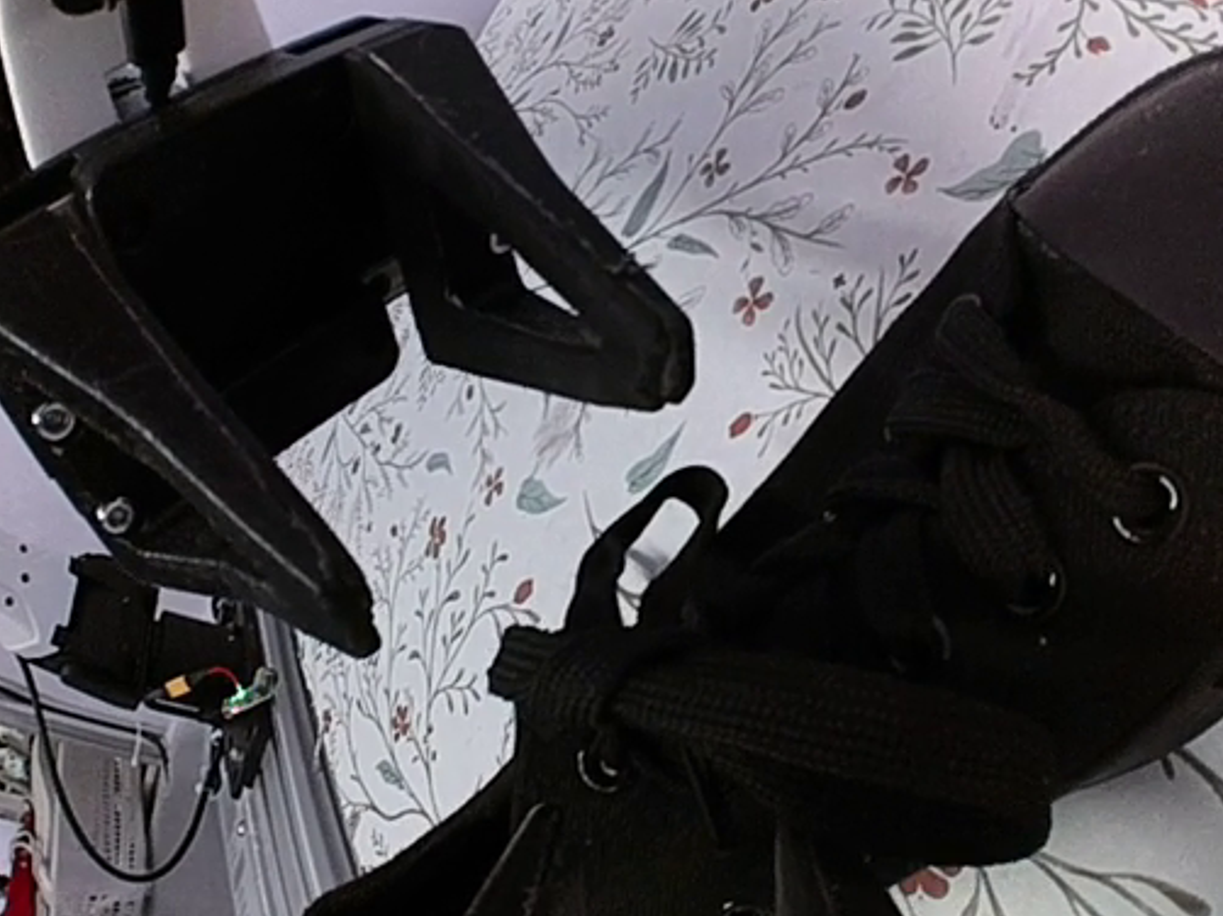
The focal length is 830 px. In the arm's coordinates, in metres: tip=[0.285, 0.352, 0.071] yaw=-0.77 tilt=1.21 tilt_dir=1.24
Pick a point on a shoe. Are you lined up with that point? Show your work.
Shoe: pixel (1119, 464)
Spot straight below the gripper: (731, 835)
Offset right in the picture ≈ 0.058 m
Offset up in the picture ≈ 0.032 m
Picture right, in the arm's axes = (cos(yaw), sin(yaw)) = (cos(-0.77), sin(-0.77)) = (0.718, -0.696)
Picture up, in the arm's axes = (-sin(yaw), cos(yaw)) = (0.696, 0.718)
Move = offset right × picture right + offset up × picture up = 0.058 × (0.718, -0.696) + 0.032 × (0.696, 0.718) = (0.064, -0.017) m
Goal = tip + move = (0.285, 0.352) + (0.064, -0.017) = (0.349, 0.335) m
Distance to move = √(0.064² + (-0.017)²) = 0.066 m
Lined up (within 0.02 m)? 0.066 ≥ 0.02, so no
